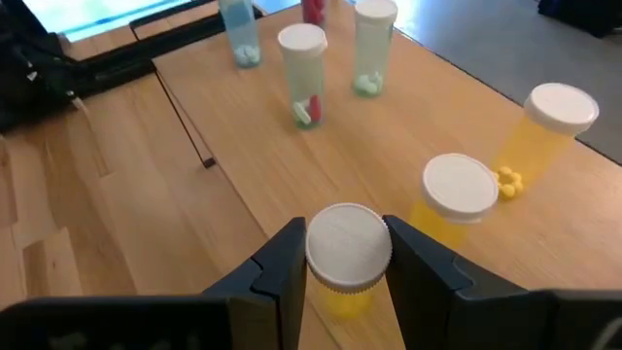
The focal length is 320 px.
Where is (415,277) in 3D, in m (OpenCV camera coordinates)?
(0.023, 0.024, 0.074)

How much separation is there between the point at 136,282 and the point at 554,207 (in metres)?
0.35

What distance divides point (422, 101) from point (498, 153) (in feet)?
0.21

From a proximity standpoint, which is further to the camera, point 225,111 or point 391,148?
point 225,111

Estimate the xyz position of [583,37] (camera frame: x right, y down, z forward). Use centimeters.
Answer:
(173.6, -90.4, 202.9)

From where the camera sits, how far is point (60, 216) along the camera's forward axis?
0.35 meters

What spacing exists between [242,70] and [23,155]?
360 millimetres

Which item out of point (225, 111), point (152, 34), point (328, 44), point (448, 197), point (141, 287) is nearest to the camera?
point (448, 197)

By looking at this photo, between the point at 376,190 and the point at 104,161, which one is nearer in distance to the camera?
the point at 376,190

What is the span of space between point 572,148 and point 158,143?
0.43 meters

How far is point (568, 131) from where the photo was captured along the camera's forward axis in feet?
0.44

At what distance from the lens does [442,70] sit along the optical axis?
0.25 m

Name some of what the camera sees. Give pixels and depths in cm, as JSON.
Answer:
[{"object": "shelf", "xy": [437, 126], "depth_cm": 21.7}]

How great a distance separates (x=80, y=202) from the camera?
0.36 metres

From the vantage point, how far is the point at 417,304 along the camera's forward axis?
7.4 cm

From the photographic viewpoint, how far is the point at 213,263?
12.36 inches

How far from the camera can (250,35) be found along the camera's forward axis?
0.799 feet

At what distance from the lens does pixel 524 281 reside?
0.15 metres
